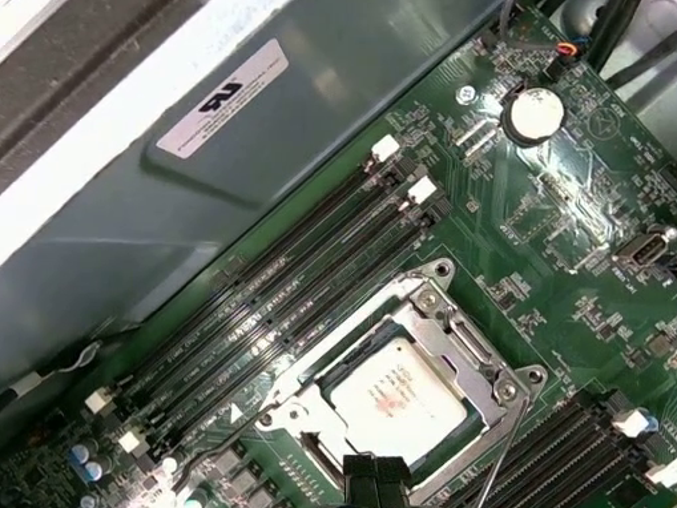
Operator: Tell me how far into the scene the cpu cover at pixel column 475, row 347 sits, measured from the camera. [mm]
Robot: 203 mm.
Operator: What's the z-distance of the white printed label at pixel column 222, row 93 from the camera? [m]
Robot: 0.100 m.
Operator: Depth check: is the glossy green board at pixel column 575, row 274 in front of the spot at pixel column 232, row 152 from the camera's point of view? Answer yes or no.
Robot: No.
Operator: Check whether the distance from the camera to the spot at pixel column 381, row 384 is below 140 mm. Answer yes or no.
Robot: No.
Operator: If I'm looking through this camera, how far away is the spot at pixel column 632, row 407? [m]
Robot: 0.195 m.
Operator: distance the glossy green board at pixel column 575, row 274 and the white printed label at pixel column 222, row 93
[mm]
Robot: 162 mm.
